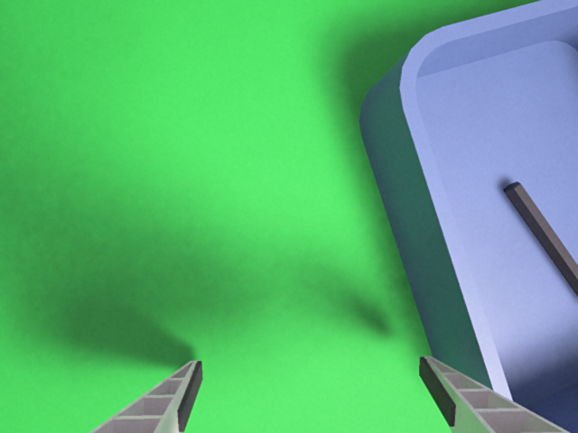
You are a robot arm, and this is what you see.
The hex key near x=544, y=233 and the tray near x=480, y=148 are 2.1 in apart.
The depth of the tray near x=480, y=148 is 8.0 in.
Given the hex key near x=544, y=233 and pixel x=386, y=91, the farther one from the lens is the hex key near x=544, y=233.
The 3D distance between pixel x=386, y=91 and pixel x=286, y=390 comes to 5.7 in.
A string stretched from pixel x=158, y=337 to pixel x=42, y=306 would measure 2.0 in.
